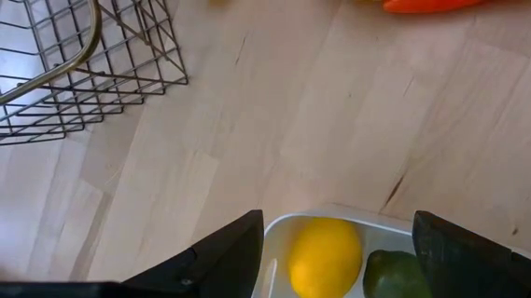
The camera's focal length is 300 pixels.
### From the gripper's perspective, how far above or below its aim is the yellow lemon at (325, 262)?
(A) 0.069 m up (B) 0.069 m down
(B)

### Distance from the jaw tips to the yellow lemon at (325, 262) along the approach axis?
(A) 0.046 m (B) 0.069 m
(B)

